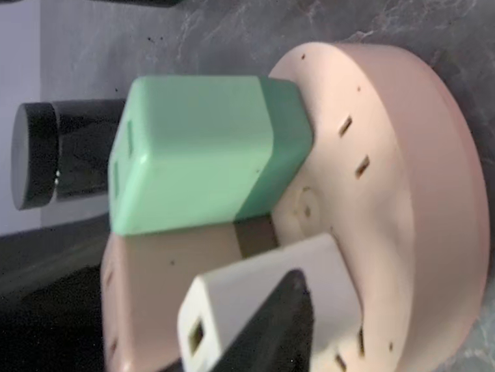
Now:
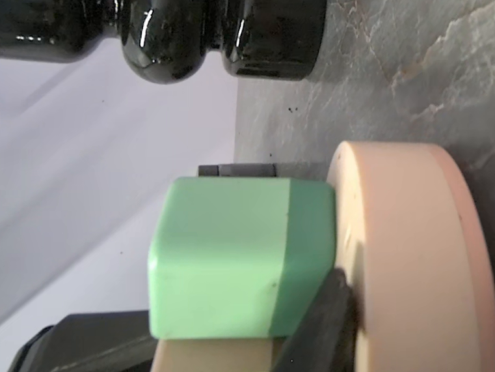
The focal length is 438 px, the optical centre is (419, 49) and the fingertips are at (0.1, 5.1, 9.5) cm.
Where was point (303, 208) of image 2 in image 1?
[277, 102]
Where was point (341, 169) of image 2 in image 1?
[311, 67]
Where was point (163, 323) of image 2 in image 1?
[133, 219]
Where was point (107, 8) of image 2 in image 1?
out of view
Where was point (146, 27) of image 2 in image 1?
out of view
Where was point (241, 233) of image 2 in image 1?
[224, 125]
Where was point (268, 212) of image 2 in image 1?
[247, 106]
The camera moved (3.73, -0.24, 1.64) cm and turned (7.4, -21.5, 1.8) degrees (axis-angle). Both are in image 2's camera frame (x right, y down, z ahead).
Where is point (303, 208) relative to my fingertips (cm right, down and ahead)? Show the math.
Same point in image 1: (277, 102)
Lens distortion: small
Corrected for the turn = (277, 102) rotated by (-7.4, 21.5, -1.8) degrees = (448, 159)
Parallax in x = 448 − 303 = 145 px
Pixels from centre = 448 − 419 = 29 px
Depth = (focal length × move right − pixels from centre × move ahead) ÷ parallax = (438 × 3.73 − 29 × 1.64) ÷ 145 = (1633.74 − 47.56) ÷ 145 = 1586.18 ÷ 145 = 10.9 cm
Right of the camera ≈ -2.9 cm
Down from the camera ≈ 3.7 cm
Offset = (right, down, depth) − fingertips = (-2.9, 3.7, 10.9) − (0.1, 5.1, 9.5) = (-3.0, -1.4, 1.4) cm
Between the fingers? no
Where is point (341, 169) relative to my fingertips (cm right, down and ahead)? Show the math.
Same point in image 1: (311, 67)
Lens distortion: small
Corrected for the turn = (311, 67) rotated by (-7.4, 21.5, -1.8) degrees = (479, 125)
Parallax in x = 479 − 341 = 138 px
Pixels from centre = 479 − 419 = 60 px
Depth = (focal length × move right − pixels from centre × move ahead) ÷ parallax = (438 × 3.73 − 60 × 1.64) ÷ 138 = (1633.74 − 98.4) ÷ 138 = 1535.34 ÷ 138 = 11.1 cm
Right of the camera ≈ -2.0 cm
Down from the camera ≈ 2.8 cm
Offset = (right, down, depth) − fingertips = (-2.0, 2.8, 11.1) − (0.1, 5.1, 9.5) = (-2.1, -2.3, 1.6) cm
Between the fingers? no
